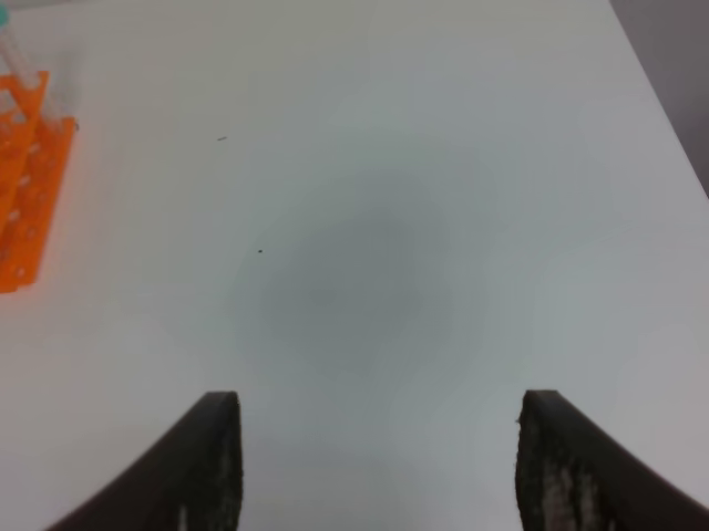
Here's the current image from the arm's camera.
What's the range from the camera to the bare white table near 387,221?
48.0 cm.

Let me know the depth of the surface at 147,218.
49.9 cm.

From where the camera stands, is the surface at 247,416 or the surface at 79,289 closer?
The surface at 247,416.

